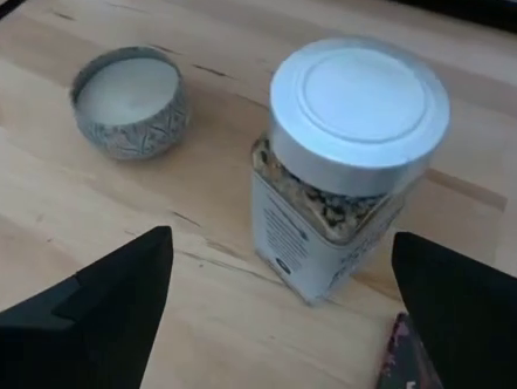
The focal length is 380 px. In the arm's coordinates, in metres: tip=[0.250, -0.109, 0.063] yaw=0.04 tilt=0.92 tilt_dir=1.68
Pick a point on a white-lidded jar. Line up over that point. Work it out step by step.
White-lidded jar: at (360, 109)
Spot straight below the gripper: (287, 306)
Offset right in the picture ≈ 0.019 m
Offset up in the picture ≈ 0.020 m
Picture right, in the arm's axes = (cos(yaw), sin(yaw)) = (cos(0.04), sin(0.04)) = (0.999, 0.040)
Picture up, in the arm's axes = (-sin(yaw), cos(yaw)) = (-0.040, 0.999)
Move = offset right × picture right + offset up × picture up = 0.019 × (0.999, 0.040) + 0.020 × (-0.040, 0.999) = (0.018, 0.021) m
Target = tip + move = (0.250, -0.109) + (0.018, 0.021) = (0.268, -0.088) m
Distance to move = √(0.018² + 0.021²) = 0.028 m
Lined up before moving (within 0.02 m)? 0.028 ≥ 0.02, so no
